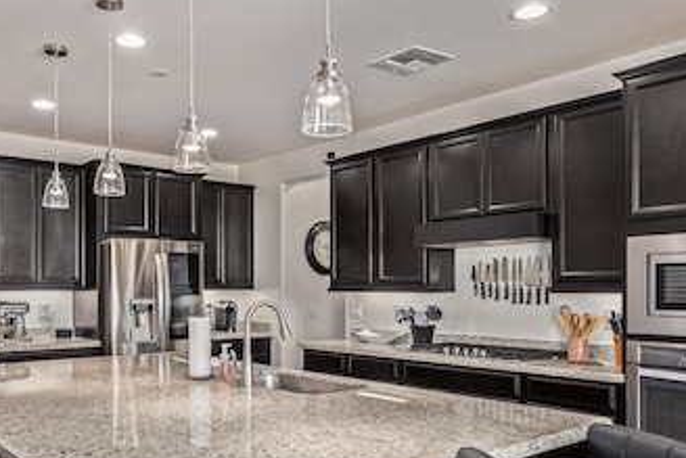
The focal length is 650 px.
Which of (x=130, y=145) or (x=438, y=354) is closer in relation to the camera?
(x=438, y=354)

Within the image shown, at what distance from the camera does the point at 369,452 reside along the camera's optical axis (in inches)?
65.9

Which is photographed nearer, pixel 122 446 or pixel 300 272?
pixel 122 446

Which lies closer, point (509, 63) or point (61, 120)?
point (509, 63)

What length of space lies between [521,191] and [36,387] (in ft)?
10.1

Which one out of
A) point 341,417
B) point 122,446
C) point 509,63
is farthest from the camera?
point 509,63

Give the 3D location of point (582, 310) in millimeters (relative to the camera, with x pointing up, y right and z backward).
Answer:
(-540, 1506, -4355)

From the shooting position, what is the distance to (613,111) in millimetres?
3926

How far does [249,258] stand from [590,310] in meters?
3.58

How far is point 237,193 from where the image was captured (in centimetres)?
676

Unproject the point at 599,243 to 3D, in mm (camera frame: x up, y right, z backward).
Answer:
(-103, 1433, -3931)

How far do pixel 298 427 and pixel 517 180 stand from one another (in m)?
2.81

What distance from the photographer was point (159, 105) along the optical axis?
478 centimetres

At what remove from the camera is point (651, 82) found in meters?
3.52

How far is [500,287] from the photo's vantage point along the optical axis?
4750 mm

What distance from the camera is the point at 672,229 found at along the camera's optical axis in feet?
11.2

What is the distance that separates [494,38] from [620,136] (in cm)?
89

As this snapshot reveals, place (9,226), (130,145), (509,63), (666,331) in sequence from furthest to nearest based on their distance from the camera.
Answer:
(130,145) > (9,226) > (509,63) > (666,331)

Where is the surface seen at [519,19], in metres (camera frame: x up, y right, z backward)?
(1.04, 0.86, -3.54)

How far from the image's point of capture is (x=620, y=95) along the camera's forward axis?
152 inches

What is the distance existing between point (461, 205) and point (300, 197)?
8.10 ft

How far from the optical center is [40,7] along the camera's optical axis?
3.05 meters

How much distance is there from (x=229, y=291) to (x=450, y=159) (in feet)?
10.1
